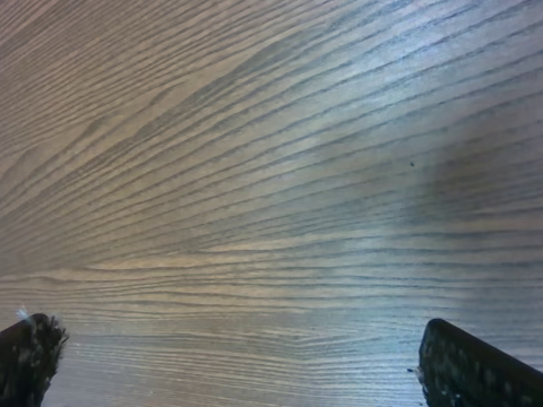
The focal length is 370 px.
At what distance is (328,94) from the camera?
0.700 ft

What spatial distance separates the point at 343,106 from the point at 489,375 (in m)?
0.164

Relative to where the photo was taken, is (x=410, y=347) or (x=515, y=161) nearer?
(x=515, y=161)

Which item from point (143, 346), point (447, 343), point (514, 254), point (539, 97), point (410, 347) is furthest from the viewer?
point (143, 346)

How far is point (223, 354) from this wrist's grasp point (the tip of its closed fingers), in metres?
0.221

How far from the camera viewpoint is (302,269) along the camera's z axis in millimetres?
248

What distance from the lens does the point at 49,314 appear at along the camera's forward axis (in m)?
0.378

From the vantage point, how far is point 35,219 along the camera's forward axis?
34.9 centimetres

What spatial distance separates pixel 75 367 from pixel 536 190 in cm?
43.7

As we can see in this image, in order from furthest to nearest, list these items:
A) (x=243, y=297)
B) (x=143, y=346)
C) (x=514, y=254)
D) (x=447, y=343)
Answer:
(x=143, y=346) > (x=243, y=297) > (x=514, y=254) > (x=447, y=343)

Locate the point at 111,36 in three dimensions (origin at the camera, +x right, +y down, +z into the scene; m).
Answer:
(-0.118, -0.124, 0.261)

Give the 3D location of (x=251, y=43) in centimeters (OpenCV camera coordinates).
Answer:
(-1.2, -9.8, 22.3)

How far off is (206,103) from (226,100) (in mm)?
16

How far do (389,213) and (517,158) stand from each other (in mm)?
66

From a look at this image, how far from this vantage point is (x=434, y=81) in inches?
7.57

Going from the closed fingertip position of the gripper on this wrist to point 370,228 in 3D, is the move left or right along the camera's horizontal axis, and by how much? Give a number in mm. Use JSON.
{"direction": "right", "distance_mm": 66}

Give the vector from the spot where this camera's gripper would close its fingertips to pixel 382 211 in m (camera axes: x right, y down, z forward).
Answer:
(0.072, -0.030, 0.124)

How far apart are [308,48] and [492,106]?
3.92 inches

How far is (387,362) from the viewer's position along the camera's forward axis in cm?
24.1

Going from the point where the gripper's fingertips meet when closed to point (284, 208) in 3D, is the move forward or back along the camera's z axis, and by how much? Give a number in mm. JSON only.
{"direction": "forward", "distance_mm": 147}

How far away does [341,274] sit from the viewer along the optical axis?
238 mm

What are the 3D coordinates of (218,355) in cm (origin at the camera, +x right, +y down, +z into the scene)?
(-4.3, 12.4, 29.7)

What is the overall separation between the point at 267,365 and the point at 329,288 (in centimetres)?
8.7

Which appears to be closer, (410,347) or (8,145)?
(410,347)

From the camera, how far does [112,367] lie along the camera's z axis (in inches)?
14.08

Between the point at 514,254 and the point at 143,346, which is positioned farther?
the point at 143,346

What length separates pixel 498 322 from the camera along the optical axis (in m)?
0.210
